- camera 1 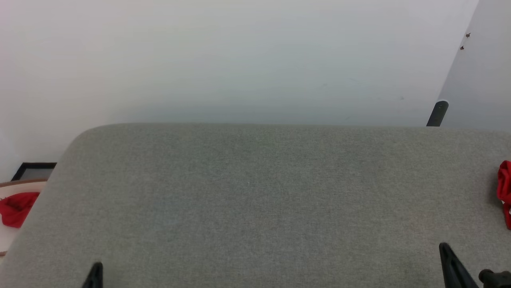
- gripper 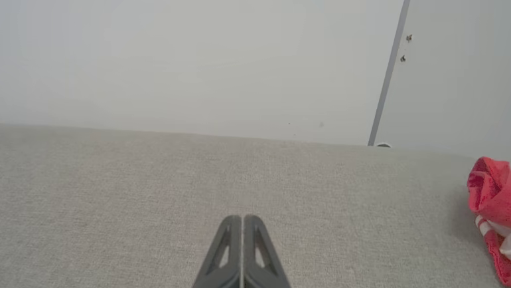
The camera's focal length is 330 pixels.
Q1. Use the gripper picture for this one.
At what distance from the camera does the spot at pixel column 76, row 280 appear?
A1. 216 mm

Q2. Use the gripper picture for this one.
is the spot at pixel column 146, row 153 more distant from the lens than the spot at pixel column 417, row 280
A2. Yep

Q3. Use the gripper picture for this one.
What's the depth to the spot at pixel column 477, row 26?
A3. 607 mm

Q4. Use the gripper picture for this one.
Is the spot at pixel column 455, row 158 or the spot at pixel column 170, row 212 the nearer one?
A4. The spot at pixel column 170, row 212

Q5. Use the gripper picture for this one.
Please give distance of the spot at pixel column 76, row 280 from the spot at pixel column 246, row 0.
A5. 507 mm

